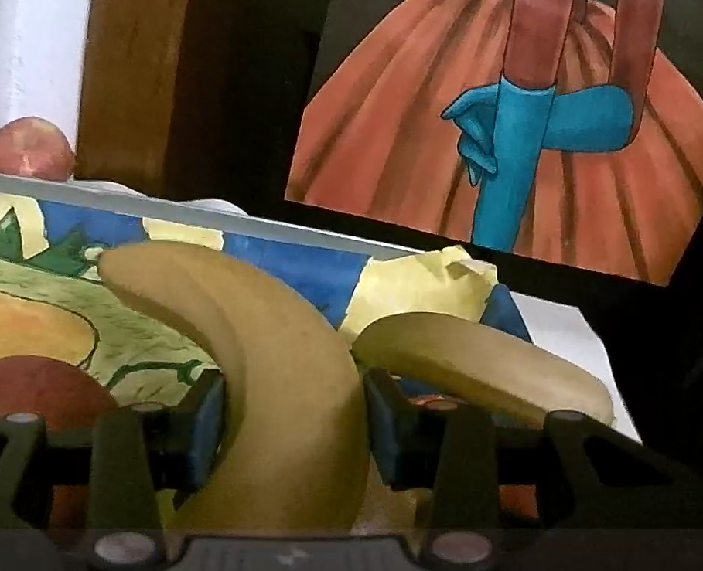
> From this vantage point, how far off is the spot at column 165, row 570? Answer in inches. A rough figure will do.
2 inches
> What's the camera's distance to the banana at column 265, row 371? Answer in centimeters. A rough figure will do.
14 centimeters
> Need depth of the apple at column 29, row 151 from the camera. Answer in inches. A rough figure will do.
14 inches
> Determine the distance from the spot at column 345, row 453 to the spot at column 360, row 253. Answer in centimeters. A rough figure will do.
26 centimeters
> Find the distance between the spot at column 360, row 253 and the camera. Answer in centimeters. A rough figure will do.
39 centimeters
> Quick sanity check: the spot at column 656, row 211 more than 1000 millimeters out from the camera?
nope
